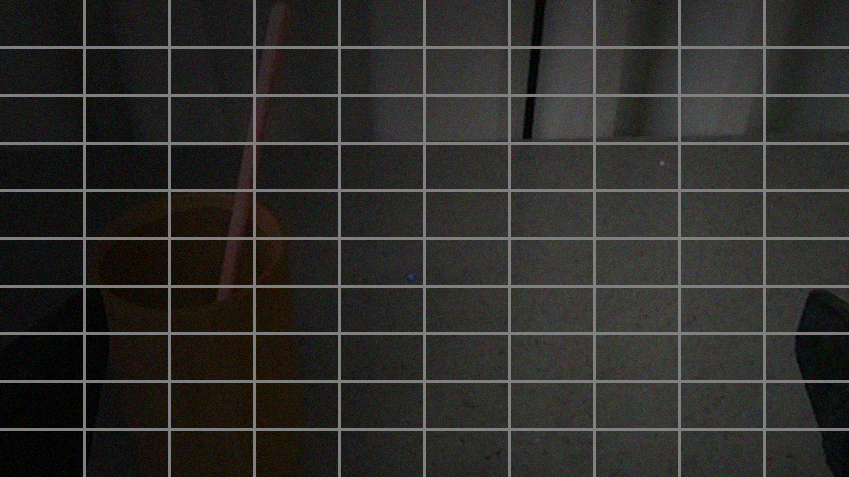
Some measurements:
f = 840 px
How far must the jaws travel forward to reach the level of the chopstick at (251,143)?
23.1 cm.
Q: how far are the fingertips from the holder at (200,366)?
24.4 cm.
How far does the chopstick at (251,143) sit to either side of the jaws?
Left 5.9 cm.
